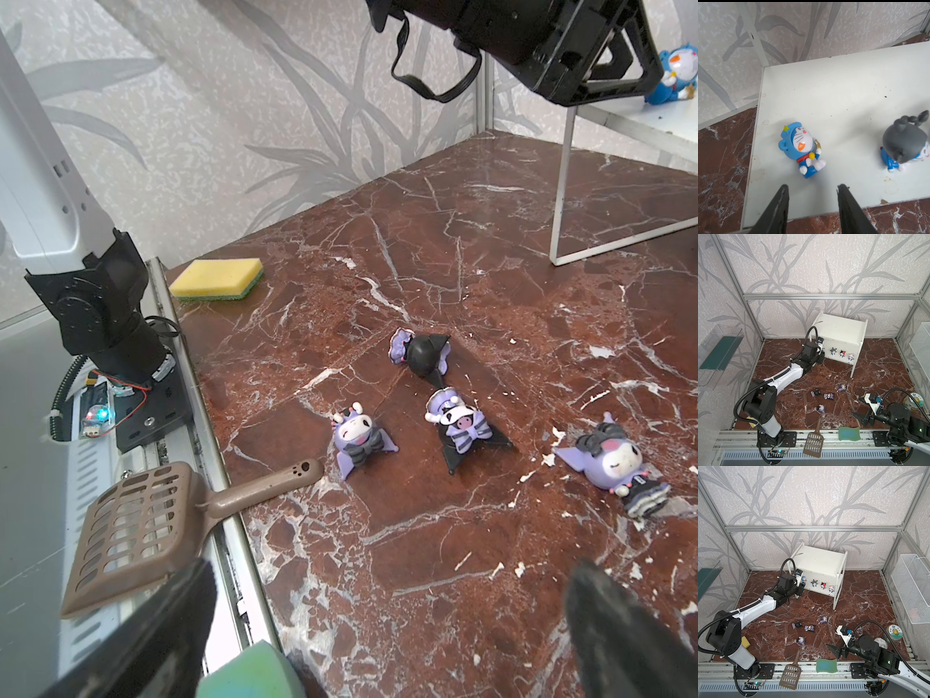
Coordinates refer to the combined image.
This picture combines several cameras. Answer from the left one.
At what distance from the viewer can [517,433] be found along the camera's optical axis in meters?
0.310

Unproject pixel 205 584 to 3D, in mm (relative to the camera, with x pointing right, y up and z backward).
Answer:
(-32, -51, -93)

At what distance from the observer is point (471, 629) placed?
227 millimetres

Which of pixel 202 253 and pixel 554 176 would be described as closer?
pixel 554 176

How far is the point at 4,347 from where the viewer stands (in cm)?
61.1

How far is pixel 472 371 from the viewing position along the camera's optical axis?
36.7cm

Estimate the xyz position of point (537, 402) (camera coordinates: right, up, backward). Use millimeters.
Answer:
(163, -43, -326)

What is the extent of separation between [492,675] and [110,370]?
1.366 feet

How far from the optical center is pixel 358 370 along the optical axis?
406mm

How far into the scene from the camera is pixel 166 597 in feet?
0.269

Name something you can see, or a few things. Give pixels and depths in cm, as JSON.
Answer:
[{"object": "yellow sponge", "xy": [216, 278], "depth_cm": 57.4}]

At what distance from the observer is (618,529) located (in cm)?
24.2

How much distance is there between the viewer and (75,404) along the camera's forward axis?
47.7cm

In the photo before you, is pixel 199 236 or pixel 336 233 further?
pixel 199 236

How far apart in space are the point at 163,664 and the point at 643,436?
329 millimetres

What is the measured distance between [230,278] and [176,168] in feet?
0.810

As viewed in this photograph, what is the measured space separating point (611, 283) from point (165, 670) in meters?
0.470

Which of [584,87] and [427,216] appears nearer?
[584,87]
